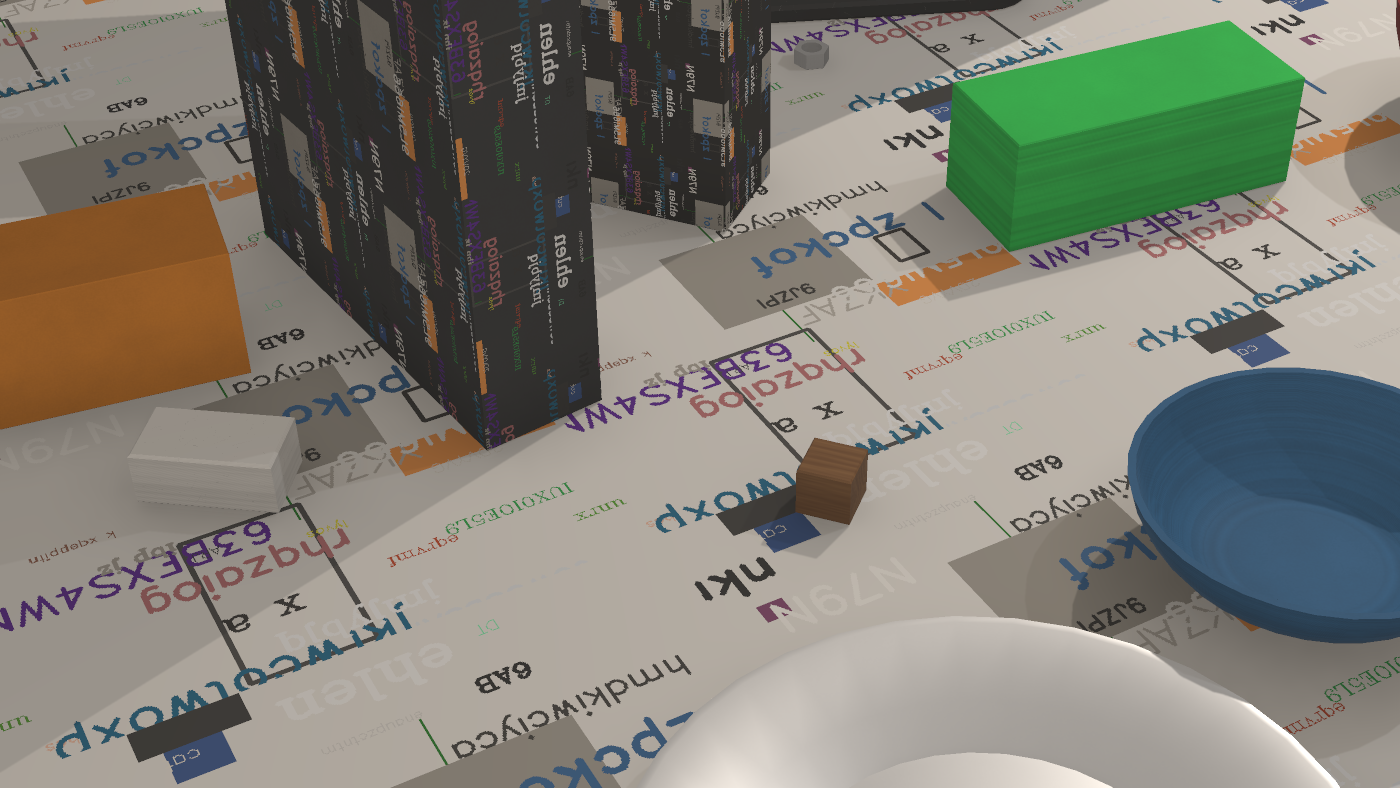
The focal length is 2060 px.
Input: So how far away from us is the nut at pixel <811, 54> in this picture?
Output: 41.5in.
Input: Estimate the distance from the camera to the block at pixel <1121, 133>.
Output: 35.8in.
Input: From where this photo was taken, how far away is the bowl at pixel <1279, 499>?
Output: 30.8in.
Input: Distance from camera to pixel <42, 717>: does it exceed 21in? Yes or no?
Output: Yes.
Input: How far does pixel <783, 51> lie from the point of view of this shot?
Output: 42.3in.
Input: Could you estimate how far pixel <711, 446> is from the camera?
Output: 32.3in.
